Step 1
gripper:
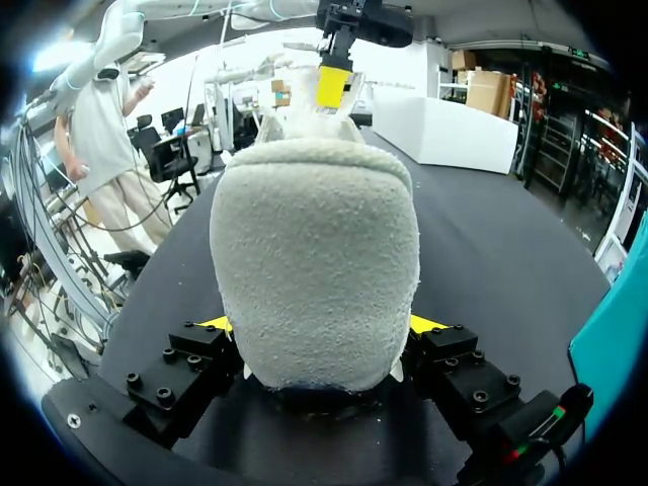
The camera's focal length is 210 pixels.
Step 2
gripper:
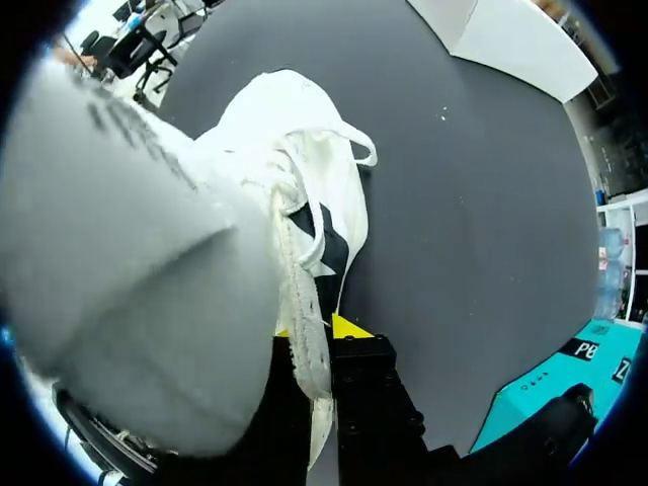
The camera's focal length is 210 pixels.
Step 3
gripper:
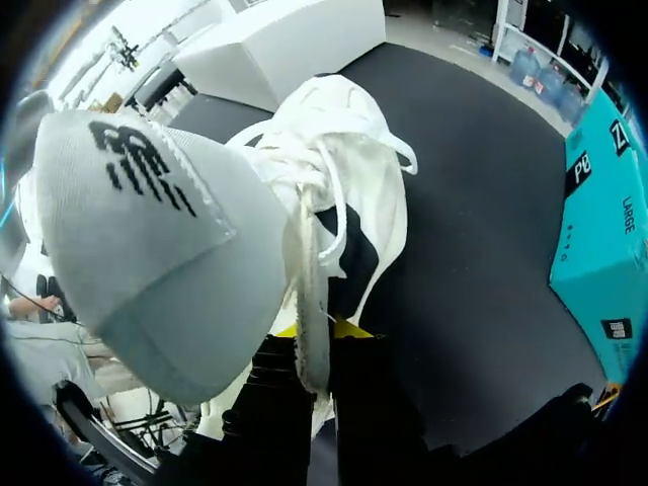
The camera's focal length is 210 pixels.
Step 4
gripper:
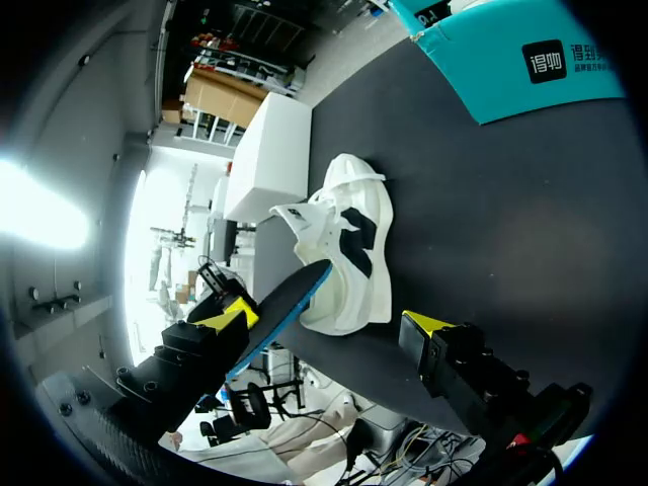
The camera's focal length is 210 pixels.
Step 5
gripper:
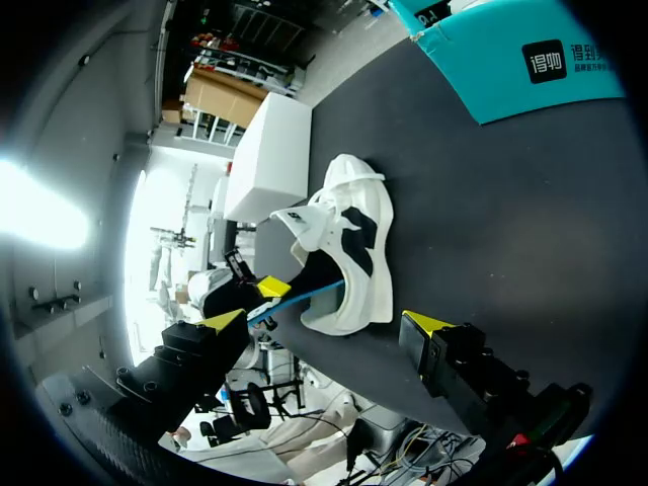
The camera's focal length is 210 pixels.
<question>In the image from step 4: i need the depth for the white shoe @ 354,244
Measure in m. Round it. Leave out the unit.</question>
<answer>0.28</answer>
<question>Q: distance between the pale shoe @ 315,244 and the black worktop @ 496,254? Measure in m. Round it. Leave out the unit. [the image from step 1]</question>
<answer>0.22</answer>
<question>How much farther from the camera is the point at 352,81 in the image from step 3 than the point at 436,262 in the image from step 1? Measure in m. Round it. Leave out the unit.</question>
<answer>0.10</answer>
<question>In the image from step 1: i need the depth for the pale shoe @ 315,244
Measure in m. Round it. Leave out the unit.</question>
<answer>0.05</answer>
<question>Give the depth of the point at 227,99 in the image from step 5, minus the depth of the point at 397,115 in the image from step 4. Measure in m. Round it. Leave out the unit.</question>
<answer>2.22</answer>
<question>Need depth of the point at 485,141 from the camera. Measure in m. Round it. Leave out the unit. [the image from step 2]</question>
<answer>0.15</answer>
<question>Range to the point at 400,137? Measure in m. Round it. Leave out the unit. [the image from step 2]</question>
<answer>0.16</answer>
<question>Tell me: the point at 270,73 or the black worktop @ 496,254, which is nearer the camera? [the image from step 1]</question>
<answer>black worktop @ 496,254</answer>
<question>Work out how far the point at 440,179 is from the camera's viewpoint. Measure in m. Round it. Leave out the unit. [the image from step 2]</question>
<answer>0.16</answer>
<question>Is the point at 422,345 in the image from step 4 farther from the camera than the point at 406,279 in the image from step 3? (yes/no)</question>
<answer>No</answer>
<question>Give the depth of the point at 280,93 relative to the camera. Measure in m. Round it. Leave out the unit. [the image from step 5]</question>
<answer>2.84</answer>
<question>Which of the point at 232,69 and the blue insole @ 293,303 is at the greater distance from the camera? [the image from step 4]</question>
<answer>point at 232,69</answer>
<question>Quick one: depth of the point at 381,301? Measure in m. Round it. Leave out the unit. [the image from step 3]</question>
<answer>0.18</answer>
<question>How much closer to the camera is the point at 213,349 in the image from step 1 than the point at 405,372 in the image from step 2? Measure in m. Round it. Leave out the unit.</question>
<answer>0.08</answer>
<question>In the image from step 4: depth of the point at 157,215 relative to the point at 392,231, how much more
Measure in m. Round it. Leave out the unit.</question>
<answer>3.10</answer>
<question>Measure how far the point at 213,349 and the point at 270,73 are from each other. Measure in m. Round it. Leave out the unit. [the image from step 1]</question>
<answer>1.85</answer>
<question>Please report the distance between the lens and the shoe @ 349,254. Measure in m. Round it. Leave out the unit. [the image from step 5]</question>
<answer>0.27</answer>
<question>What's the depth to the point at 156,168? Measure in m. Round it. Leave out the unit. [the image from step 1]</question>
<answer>1.59</answer>
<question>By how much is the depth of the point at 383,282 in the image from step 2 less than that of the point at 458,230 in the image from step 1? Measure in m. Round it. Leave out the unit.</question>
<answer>0.05</answer>
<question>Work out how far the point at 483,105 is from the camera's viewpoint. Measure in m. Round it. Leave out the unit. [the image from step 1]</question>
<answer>2.06</answer>
